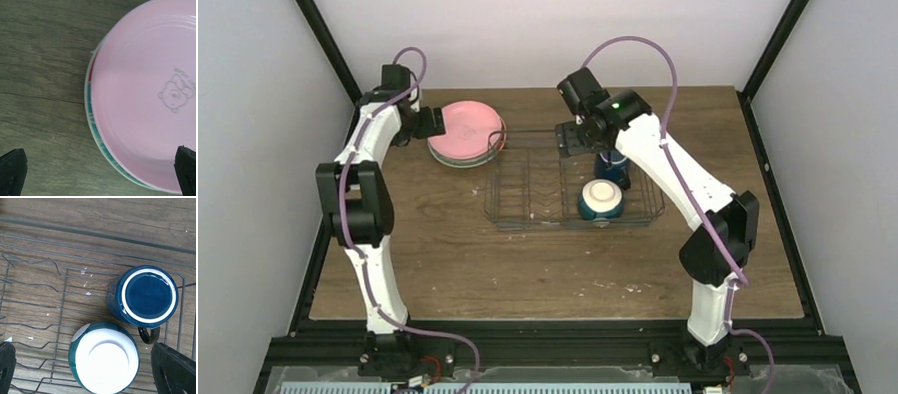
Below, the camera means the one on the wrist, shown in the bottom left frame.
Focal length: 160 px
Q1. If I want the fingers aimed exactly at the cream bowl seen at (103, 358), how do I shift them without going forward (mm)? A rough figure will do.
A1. right 28 millimeters / down 103 millimeters

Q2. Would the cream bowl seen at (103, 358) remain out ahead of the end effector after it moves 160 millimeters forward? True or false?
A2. false

